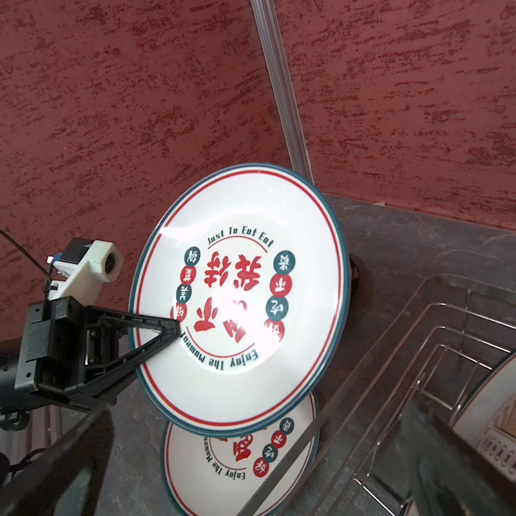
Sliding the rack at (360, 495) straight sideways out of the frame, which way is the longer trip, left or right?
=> left
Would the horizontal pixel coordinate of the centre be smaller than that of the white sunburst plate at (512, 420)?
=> yes
